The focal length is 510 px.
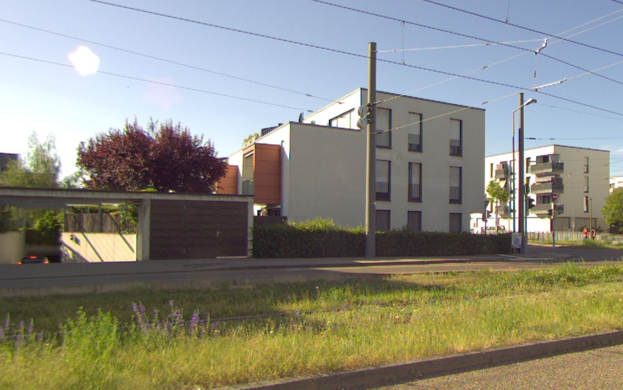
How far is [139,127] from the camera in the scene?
97.4 feet

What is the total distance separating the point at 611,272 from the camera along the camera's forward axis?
13.4m

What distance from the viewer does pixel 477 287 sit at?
11103 mm

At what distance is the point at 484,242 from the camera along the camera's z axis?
1111 inches

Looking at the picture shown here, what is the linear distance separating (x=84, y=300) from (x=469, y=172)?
2699cm

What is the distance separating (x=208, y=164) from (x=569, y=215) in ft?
201

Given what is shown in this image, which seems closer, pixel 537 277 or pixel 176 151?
pixel 537 277

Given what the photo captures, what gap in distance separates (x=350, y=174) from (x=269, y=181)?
4418 mm

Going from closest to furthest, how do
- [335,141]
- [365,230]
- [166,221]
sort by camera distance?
[166,221]
[365,230]
[335,141]

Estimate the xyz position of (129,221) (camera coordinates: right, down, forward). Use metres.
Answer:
(-9.04, 1.29, 27.26)

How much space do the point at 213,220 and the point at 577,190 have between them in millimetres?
67303

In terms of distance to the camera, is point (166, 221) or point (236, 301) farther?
point (166, 221)

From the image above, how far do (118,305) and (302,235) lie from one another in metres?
14.3

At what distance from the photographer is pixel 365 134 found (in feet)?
80.6

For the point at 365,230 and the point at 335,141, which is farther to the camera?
the point at 335,141

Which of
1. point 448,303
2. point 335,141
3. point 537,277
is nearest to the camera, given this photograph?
point 448,303

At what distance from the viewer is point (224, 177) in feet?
125

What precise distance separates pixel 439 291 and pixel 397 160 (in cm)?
1997

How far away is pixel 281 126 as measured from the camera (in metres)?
28.3

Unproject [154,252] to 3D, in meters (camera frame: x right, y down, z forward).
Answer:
(-6.13, 2.20, 21.22)

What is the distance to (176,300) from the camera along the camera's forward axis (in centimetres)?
940

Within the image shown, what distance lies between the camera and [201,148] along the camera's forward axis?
2994 centimetres

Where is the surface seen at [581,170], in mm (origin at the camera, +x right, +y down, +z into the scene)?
(40930, -3733, 73414)
